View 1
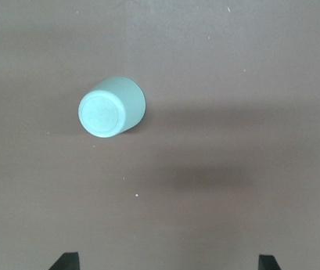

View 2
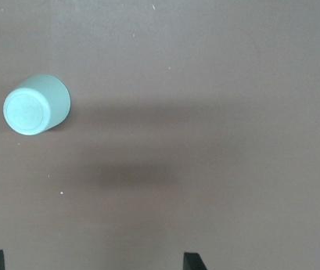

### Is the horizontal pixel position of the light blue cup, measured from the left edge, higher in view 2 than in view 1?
no

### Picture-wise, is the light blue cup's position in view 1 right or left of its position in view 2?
right

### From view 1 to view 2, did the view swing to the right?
yes

